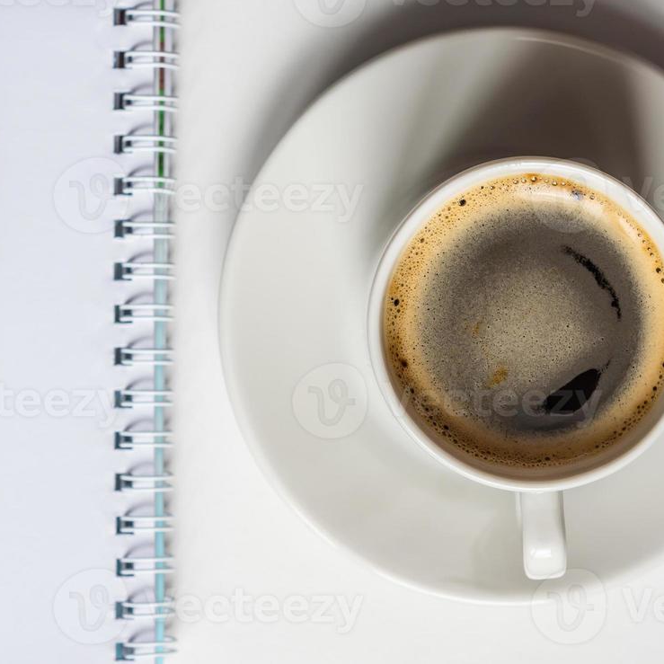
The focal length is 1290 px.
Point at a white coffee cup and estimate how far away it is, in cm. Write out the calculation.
Pixel: (601, 462)
Endpoints: (534, 156), (553, 577)
Size in the image = √((553 − 534)² + (577 − 156)²) = 421 px
Real size ≈ 7.8 cm
Depth = focal length × real size / size in the image = 1290 × 7.8 / 421 = 23.9 cm
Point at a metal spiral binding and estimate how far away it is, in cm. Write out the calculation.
Pixel: (149, 333)
Endpoints: (144, 656), (149, 11)
Size in the image = √((149 − 144)² + (656 − 11)²) = 645 px
Real size ≈ 13.7 cm
Depth = focal length × real size / size in the image = 1290 × 13.7 / 645 = 27.4 cm
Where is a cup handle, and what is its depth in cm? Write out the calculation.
Pixel: (543, 535)
Endpoints: (539, 492), (547, 577)
Size in the image = √((547 − 539)² + (577 − 492)²) = 85 px
Real size ≈ 1.6 cm
Depth = focal length × real size / size in the image = 1290 × 1.6 / 85 = 24.3 cm
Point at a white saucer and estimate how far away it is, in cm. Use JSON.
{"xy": [335, 271], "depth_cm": 26.5}
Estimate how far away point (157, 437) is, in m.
0.274
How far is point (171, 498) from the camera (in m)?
0.279
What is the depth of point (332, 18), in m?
0.276
